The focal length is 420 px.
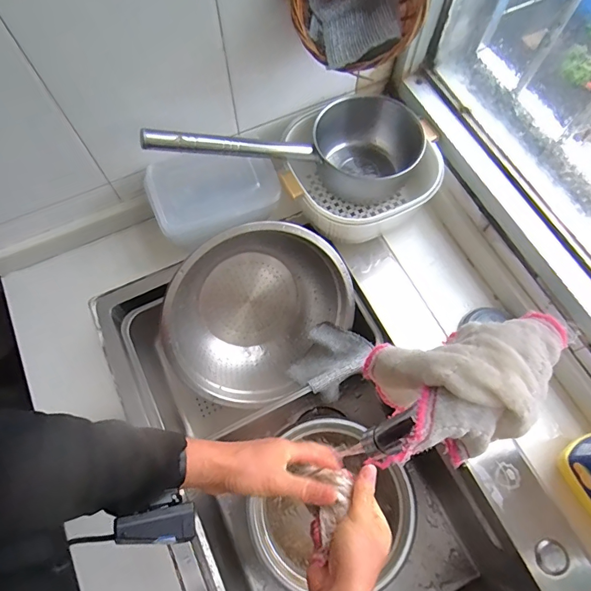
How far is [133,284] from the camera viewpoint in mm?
653

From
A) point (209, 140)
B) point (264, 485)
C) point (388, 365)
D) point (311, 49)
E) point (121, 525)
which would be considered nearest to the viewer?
point (388, 365)

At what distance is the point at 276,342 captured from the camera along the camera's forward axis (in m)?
0.74

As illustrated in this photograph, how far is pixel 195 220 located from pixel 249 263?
0.13 m

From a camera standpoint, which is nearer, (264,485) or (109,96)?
(264,485)

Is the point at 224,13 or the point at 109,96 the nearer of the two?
the point at 224,13

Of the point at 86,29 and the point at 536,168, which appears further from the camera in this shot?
the point at 536,168

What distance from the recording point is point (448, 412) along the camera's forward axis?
0.26 metres

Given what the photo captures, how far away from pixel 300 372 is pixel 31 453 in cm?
41.2

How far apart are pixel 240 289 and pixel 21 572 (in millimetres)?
443

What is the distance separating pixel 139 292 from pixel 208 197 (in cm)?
18.3

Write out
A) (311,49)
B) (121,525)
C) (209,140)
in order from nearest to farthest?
(121,525)
(311,49)
(209,140)

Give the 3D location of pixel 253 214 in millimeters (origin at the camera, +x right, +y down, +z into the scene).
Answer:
(-61, -118, 610)

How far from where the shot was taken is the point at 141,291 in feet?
2.13

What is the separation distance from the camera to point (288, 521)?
658 mm

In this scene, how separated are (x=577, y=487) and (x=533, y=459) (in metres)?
0.06

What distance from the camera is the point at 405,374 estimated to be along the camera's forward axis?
287 millimetres

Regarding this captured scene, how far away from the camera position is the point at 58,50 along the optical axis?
51.1cm

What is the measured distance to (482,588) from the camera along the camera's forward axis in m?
0.64

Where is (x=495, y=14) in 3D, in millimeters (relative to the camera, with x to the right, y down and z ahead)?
(297, -417, 623)

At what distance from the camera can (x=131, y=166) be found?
61.0 cm

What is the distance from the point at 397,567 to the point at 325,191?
571 mm

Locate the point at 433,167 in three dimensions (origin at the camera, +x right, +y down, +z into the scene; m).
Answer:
(0.211, -0.196, 0.642)
